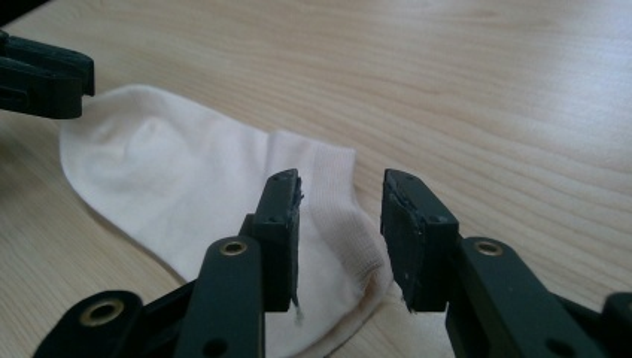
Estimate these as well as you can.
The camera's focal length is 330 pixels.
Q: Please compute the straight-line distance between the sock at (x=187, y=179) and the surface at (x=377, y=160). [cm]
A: Approximately 10.5 centimetres.
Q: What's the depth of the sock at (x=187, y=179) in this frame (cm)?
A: It's about 18.0 centimetres away.
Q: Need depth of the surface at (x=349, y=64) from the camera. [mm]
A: That's 223 millimetres.
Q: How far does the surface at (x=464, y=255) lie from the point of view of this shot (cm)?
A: I'd say 6.8 centimetres.
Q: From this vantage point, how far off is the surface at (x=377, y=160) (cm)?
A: About 17.2 centimetres from the camera.
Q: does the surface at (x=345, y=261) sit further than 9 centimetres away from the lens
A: Yes.
